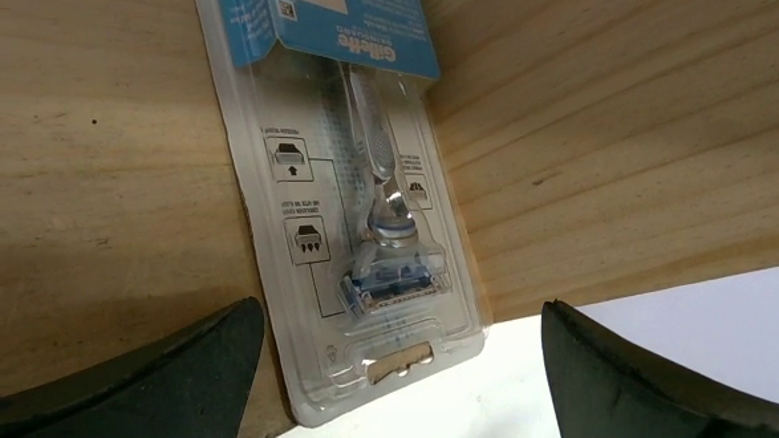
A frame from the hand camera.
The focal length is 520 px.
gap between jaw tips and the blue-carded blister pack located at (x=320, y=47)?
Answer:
~3.8 inches
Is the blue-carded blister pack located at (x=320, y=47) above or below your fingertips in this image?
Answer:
above
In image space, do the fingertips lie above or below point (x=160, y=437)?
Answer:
above
